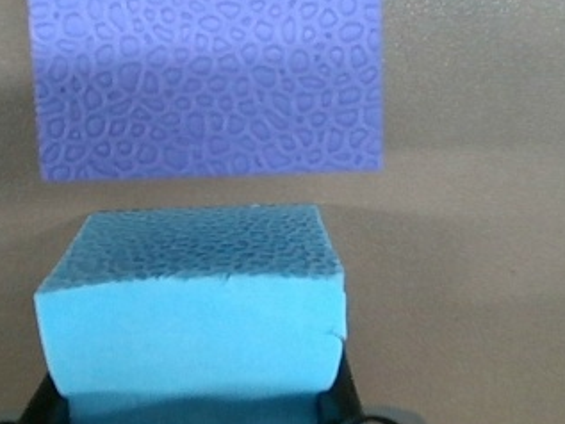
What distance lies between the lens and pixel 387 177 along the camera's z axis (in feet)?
0.591

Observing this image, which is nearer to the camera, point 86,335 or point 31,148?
point 86,335

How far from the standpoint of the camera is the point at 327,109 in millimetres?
116

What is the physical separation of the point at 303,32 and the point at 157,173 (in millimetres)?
34

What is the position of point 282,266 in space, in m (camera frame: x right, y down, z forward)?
(0.000, 0.010, 0.133)

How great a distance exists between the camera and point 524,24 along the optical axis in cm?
17.2

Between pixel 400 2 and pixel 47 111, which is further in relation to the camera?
pixel 400 2

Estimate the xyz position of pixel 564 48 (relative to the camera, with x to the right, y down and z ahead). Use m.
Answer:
(0.071, -0.042, 0.174)

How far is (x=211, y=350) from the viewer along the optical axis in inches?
5.13

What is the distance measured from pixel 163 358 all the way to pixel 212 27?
6.1 centimetres

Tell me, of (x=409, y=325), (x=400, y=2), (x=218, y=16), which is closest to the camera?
(x=218, y=16)

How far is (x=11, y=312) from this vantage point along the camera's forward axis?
18.4 centimetres

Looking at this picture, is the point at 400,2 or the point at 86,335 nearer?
the point at 86,335

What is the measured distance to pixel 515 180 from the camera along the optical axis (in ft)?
0.598

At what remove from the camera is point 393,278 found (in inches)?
7.37

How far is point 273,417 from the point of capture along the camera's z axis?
0.442 feet

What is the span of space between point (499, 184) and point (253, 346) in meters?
0.086

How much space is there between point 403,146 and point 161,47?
0.278ft

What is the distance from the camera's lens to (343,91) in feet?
0.378

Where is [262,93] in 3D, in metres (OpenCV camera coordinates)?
(-0.003, -0.020, 0.114)

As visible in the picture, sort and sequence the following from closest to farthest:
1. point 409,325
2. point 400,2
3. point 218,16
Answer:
point 218,16, point 400,2, point 409,325

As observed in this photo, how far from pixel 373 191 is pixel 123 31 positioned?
8.9cm
